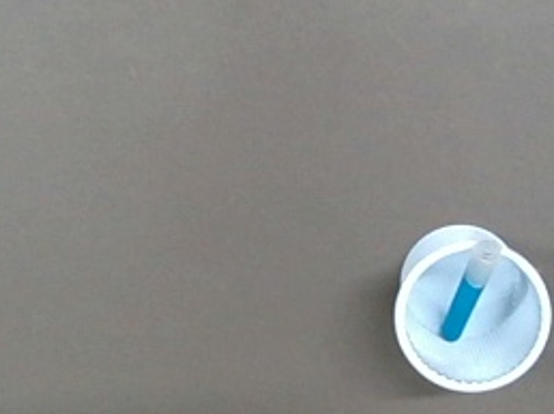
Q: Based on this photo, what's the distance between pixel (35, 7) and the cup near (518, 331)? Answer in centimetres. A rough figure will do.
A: About 39 cm.
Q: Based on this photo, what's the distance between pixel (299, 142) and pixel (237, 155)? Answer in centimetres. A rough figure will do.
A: About 4 cm.
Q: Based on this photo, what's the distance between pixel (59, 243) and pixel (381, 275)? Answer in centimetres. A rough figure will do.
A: About 23 cm.
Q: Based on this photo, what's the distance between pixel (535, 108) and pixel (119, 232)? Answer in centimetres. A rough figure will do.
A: About 30 cm.
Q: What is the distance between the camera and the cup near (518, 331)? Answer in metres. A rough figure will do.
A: The camera is 0.51 m from the cup near (518, 331).
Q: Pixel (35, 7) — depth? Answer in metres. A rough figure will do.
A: It's roughly 0.58 m from the lens.
